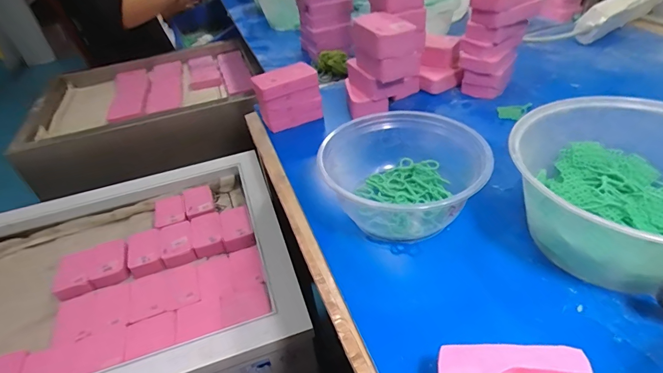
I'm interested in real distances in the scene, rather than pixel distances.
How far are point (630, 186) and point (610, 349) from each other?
140 millimetres

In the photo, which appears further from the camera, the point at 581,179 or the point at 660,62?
the point at 660,62

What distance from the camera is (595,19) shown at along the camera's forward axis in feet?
1.797

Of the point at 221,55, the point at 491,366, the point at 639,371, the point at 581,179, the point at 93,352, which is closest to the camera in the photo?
the point at 491,366

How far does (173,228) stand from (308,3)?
1.368 ft

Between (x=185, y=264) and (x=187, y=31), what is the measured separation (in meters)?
1.086

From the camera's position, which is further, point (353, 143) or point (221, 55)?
point (221, 55)

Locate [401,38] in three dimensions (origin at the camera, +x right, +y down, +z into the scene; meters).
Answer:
(0.073, -0.155, 0.405)

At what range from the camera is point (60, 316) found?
20.73 inches

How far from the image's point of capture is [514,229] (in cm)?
32.1

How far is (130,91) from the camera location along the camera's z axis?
3.489 feet

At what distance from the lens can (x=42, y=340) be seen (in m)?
0.484

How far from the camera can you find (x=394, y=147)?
377 millimetres

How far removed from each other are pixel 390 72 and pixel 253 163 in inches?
13.99

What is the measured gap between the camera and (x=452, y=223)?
0.326 meters

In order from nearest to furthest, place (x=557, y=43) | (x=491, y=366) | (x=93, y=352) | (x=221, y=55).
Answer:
1. (x=491, y=366)
2. (x=93, y=352)
3. (x=557, y=43)
4. (x=221, y=55)

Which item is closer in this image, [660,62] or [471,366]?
[471,366]

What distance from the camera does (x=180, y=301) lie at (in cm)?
51.5

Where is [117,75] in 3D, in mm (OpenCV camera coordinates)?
(-559, -290, 1015)

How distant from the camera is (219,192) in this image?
71.1 cm

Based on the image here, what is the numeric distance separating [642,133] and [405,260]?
21.7 centimetres

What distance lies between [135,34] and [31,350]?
3.116 ft

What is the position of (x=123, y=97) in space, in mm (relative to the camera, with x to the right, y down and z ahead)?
(-572, -244, 1065)
